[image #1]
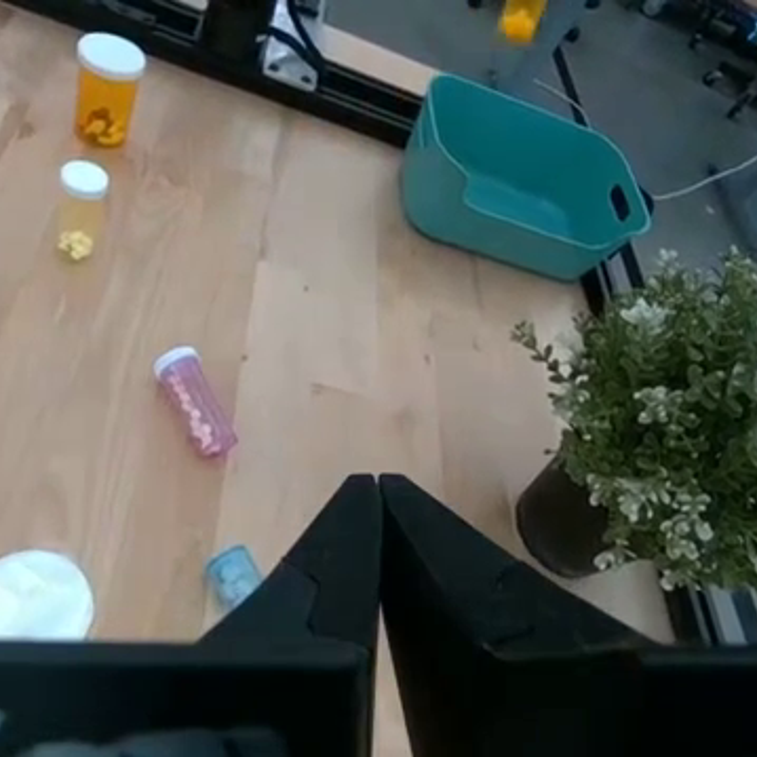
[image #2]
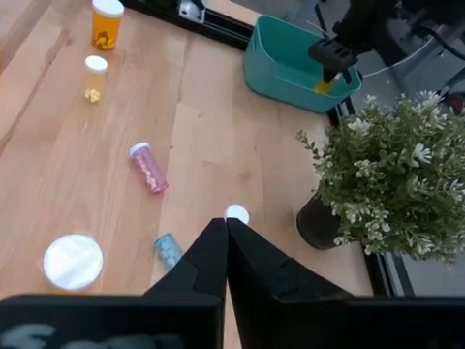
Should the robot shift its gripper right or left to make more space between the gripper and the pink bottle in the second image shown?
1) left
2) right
2
